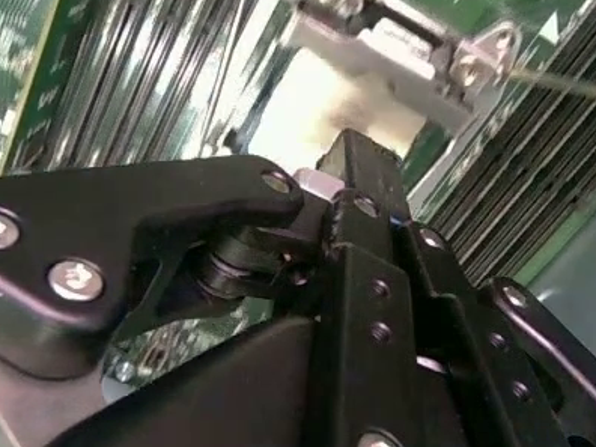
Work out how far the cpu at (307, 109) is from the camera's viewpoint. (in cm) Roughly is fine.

17 centimeters or so.

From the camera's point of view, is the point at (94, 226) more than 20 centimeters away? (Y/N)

N.

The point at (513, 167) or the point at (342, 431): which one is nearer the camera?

The point at (342, 431) is closer to the camera.

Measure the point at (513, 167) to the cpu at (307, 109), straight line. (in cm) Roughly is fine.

7 centimeters

